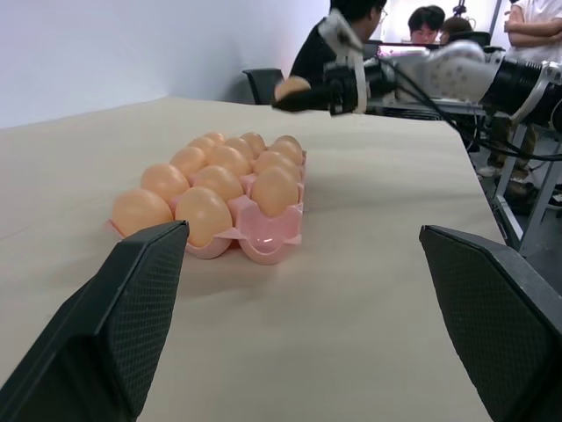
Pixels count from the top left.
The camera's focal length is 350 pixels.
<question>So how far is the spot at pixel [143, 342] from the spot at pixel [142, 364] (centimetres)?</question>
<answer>0.4 centimetres</answer>
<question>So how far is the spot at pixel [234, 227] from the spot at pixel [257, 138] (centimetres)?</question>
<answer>15.4 centimetres</answer>
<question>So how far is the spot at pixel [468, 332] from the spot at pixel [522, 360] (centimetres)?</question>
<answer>1.6 centimetres</answer>
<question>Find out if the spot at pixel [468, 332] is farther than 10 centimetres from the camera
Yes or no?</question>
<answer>No</answer>
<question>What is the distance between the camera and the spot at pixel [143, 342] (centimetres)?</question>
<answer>7.0 centimetres</answer>
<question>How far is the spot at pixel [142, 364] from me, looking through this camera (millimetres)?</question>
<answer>70 millimetres</answer>
